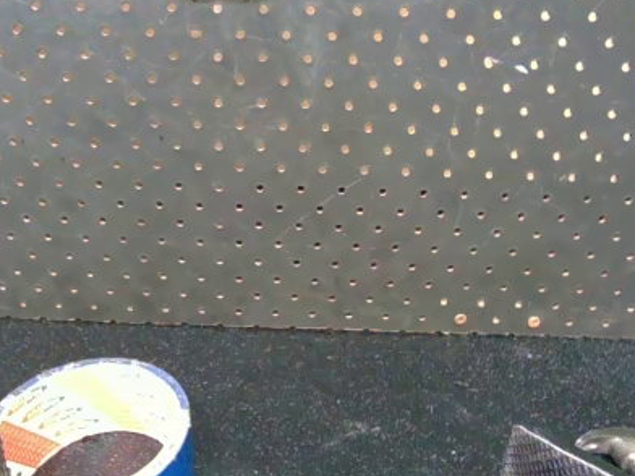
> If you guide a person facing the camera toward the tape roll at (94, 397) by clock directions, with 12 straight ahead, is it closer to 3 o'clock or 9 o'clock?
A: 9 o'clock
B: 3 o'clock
B
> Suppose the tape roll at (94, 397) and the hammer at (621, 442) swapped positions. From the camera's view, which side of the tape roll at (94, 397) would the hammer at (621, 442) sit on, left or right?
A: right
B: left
B
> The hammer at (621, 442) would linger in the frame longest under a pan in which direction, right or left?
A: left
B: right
B
